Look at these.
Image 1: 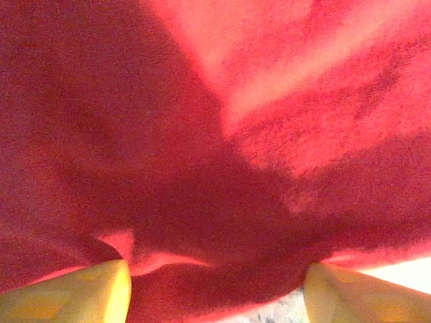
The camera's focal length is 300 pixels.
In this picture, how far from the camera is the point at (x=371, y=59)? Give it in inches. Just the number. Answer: 3.4
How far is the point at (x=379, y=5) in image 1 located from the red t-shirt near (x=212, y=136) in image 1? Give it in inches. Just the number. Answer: 2.3
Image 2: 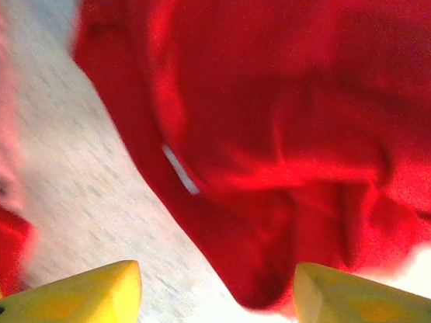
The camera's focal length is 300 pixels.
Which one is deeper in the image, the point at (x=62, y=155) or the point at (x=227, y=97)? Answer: point at (x=62, y=155)
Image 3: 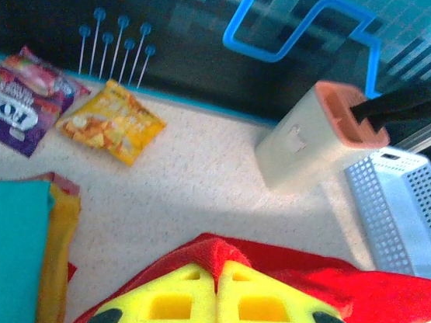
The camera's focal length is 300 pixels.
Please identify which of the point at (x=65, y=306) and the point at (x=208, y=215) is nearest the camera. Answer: point at (x=65, y=306)
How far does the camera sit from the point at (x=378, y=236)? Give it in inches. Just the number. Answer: 25.6
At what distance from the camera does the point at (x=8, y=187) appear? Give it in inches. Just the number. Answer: 12.7
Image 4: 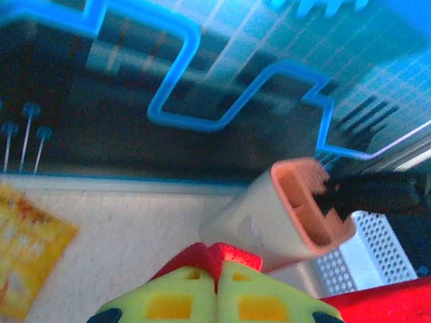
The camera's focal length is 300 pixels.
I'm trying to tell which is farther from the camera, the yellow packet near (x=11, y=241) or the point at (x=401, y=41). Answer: point at (x=401, y=41)
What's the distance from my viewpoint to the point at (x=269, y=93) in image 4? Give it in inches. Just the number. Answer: 17.1
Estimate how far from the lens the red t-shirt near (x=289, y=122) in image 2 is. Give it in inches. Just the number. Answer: 5.3
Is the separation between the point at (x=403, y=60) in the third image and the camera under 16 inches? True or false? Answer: False
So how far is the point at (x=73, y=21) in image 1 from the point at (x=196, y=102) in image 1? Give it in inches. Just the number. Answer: 1.7
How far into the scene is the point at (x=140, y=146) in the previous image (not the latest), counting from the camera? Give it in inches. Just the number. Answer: 20.1
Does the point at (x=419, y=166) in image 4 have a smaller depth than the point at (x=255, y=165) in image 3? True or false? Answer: False
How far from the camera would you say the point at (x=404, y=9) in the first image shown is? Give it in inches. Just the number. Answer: 3.2
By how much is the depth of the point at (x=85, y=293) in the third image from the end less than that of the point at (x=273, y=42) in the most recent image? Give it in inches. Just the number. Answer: 11.3
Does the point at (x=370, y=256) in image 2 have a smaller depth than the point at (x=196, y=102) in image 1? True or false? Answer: False
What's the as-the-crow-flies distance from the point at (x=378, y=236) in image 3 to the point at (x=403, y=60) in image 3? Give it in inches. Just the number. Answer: 14.7
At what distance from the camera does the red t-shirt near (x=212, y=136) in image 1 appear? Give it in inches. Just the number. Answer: 3.6
